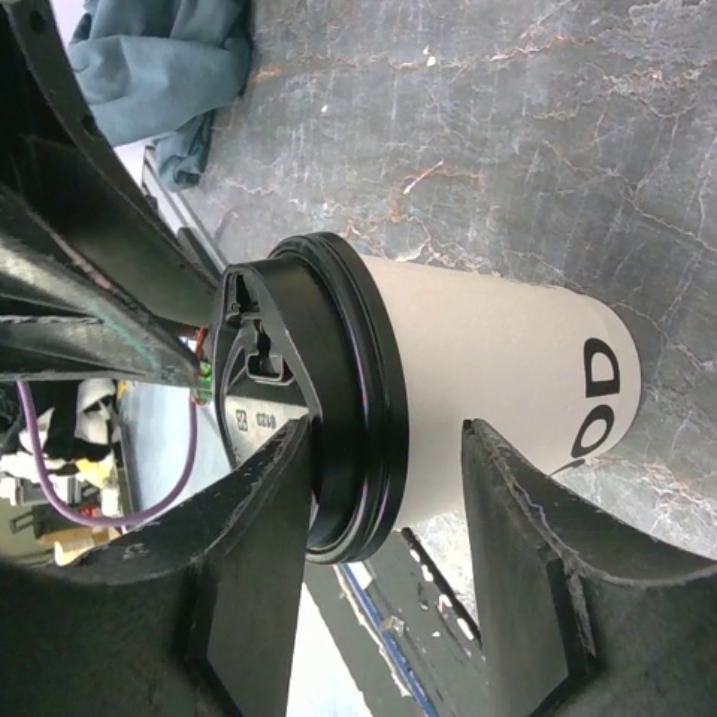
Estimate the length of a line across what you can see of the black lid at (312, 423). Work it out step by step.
Actual span ~ 8.0 cm
Edge pixels: (295, 237), (326, 561)
Apparent span = sqrt((326 - 295)**2 + (561 - 237)**2) = 325 px
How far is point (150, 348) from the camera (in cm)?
20.5
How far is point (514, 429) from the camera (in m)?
0.17
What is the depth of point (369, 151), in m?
0.35
